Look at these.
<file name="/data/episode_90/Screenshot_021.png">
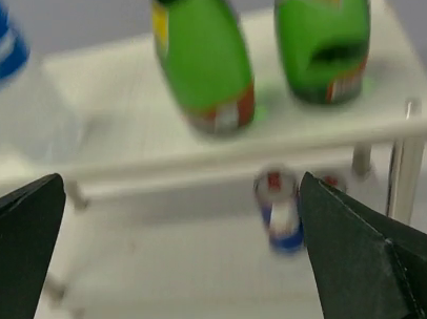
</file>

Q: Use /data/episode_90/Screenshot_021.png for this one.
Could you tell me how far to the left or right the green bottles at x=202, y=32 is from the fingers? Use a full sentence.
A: To line the gripper up with the green bottles at x=202, y=32, it needs to move 0.4 inches to the right.
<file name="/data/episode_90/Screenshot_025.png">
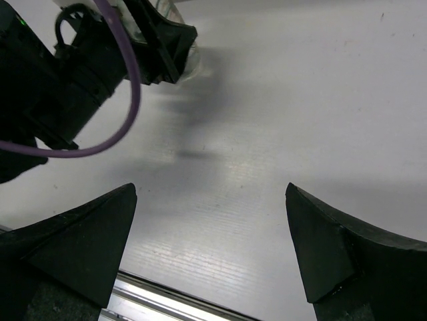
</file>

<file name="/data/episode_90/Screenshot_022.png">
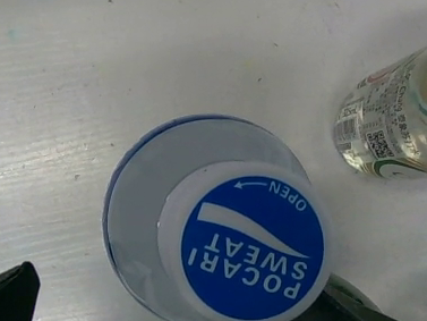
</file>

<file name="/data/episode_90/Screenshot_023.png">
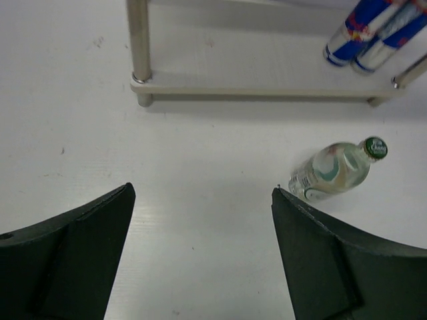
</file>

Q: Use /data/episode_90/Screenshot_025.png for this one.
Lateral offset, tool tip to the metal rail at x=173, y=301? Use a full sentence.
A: Measured left/right from the fingertips, the metal rail at x=173, y=301 sits 1.9 inches to the left.
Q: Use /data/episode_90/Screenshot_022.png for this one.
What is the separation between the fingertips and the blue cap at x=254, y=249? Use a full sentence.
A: From the end effector fingertips to the blue cap at x=254, y=249 it is 3.1 inches.
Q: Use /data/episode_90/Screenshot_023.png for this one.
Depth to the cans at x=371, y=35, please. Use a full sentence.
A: From where the picture was taken, the cans at x=371, y=35 is about 15.8 inches away.
